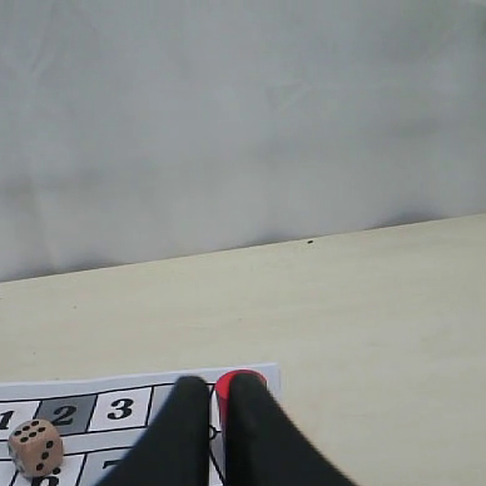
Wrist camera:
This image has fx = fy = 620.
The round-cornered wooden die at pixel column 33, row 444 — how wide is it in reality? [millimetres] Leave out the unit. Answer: 34
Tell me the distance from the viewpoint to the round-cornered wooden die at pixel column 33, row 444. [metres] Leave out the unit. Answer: 0.412
